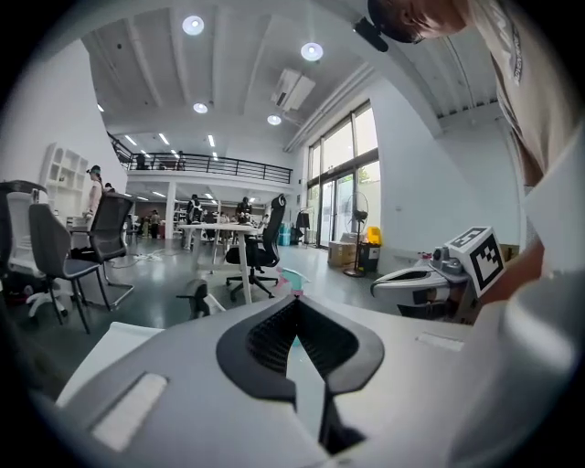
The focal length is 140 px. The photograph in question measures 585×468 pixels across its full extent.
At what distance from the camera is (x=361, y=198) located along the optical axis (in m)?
3.25

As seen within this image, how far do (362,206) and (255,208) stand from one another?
19.584 feet

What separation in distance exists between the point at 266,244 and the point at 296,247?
3398mm

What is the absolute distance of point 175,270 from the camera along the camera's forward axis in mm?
1729

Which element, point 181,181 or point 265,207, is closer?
point 181,181

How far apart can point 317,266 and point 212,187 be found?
5184 mm

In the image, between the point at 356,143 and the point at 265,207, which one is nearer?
the point at 356,143

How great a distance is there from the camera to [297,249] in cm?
446.8

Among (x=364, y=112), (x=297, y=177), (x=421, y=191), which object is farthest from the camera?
(x=297, y=177)

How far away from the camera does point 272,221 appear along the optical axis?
1.57 m

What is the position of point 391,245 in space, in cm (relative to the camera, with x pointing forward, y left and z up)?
(224.1, -177.1, -24.7)

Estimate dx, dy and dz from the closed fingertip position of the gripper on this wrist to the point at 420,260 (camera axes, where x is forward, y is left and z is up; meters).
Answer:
(1.260, -1.551, -0.297)

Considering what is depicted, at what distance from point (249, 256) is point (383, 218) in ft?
8.09

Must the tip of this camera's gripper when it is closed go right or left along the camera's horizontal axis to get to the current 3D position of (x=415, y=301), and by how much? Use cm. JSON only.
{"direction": "right", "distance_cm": 14.7}

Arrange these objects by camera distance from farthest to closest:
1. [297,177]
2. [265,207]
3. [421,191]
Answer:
[265,207] → [297,177] → [421,191]

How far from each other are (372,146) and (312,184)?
2690 millimetres

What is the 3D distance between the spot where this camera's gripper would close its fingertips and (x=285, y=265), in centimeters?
266.5

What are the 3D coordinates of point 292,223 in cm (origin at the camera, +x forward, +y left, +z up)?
(597.2, 12.3, 37.0)

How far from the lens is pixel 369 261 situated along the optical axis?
2449 millimetres

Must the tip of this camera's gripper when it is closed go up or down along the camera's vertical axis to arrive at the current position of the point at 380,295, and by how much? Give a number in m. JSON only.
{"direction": "down", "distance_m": 0.040}

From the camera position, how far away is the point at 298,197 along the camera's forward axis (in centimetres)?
569.8

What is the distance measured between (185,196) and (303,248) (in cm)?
613.8

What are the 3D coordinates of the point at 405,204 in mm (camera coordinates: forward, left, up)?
(2017, -1917, 482)

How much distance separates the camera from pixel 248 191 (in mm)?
5806

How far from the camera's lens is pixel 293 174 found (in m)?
6.15

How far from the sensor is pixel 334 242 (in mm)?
2937

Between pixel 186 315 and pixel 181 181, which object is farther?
pixel 181 181
